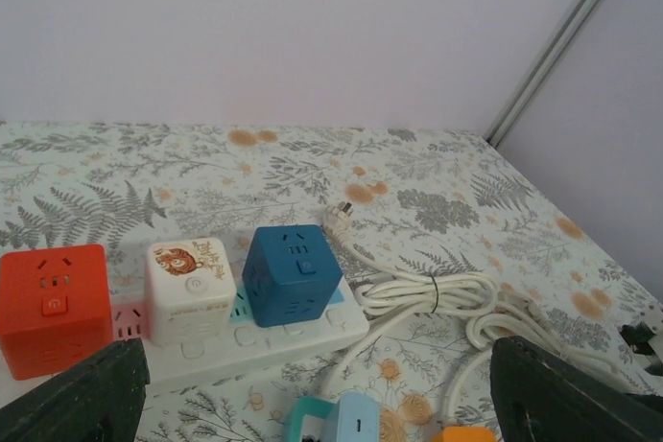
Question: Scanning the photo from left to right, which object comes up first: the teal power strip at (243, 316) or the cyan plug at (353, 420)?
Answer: the teal power strip

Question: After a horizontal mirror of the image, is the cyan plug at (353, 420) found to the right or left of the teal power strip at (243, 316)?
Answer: left

